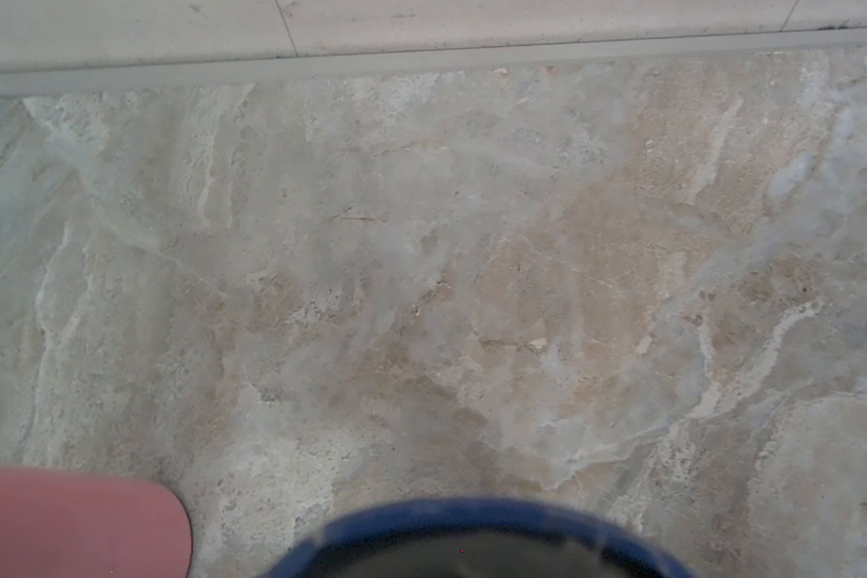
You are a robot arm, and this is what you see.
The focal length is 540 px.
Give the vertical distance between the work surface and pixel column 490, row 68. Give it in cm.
Measured up from the work surface, pixel column 490, row 68 is at 0 centimeters.
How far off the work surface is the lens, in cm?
The camera is 27 centimeters above the work surface.
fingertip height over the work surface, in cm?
The tool tip's height over the work surface is 17 centimeters.
